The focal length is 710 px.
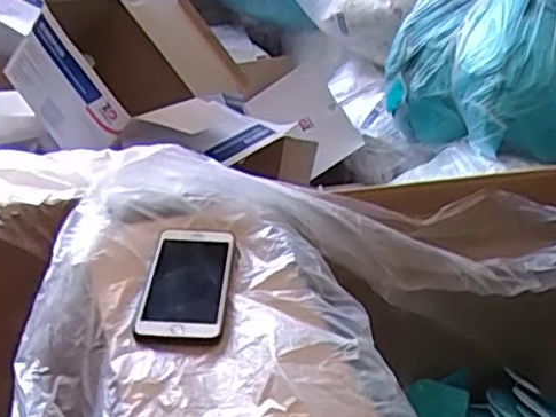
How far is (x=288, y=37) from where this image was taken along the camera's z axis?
2.299 meters

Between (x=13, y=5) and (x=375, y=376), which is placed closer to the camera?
(x=375, y=376)

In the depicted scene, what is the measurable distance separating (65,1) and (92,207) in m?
0.789

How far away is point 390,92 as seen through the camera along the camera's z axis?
5.364 feet

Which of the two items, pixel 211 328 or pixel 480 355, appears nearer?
pixel 211 328

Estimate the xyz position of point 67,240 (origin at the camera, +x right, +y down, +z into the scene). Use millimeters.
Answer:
(-205, 31, 697)

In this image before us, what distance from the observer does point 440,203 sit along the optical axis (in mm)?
918

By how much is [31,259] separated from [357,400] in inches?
16.77

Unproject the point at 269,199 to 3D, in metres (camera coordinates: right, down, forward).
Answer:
(-0.009, -0.010, 0.820)

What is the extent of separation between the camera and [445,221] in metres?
0.922

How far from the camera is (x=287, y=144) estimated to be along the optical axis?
1.418 metres

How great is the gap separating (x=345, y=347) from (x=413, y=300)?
0.301m

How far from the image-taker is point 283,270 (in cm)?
71.1

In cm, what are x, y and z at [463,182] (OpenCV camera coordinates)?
(25.1, -3.5, 94.7)

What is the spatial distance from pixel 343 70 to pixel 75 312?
1452 mm

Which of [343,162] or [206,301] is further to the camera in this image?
[343,162]

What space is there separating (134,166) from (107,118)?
1.692 feet

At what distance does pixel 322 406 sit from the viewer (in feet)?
1.774

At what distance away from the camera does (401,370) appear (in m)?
1.150

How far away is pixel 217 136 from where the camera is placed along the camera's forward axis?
4.376 feet

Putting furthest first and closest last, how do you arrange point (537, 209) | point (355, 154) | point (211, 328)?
point (355, 154)
point (537, 209)
point (211, 328)

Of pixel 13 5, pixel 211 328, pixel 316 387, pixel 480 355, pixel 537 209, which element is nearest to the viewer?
pixel 316 387

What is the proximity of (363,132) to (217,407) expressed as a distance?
1235 millimetres
